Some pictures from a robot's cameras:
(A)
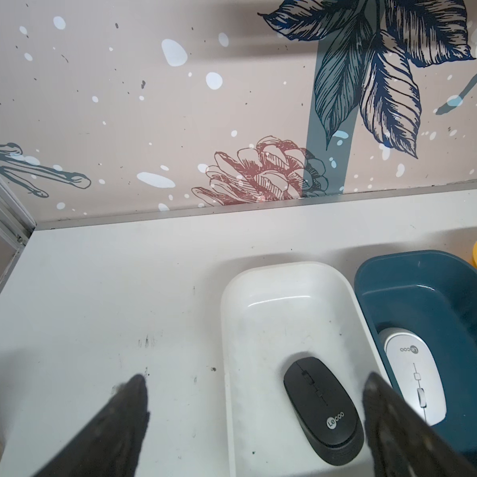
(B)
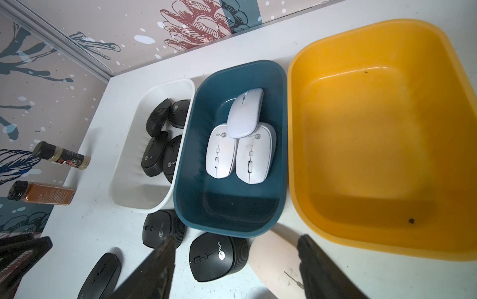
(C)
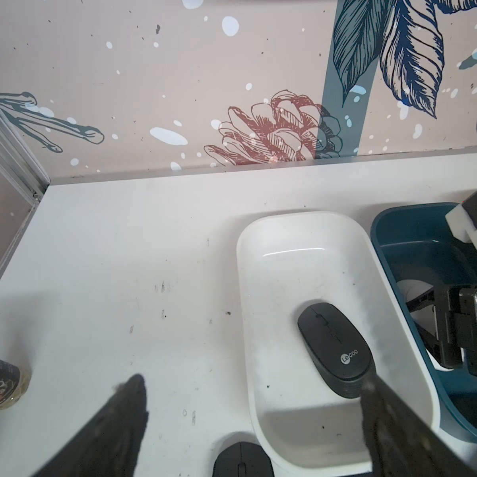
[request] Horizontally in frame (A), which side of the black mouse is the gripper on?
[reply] left
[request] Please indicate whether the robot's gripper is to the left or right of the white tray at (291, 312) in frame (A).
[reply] left
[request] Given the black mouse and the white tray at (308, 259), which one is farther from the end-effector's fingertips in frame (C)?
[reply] white tray
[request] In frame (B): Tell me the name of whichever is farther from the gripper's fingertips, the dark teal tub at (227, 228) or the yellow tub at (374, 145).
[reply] yellow tub
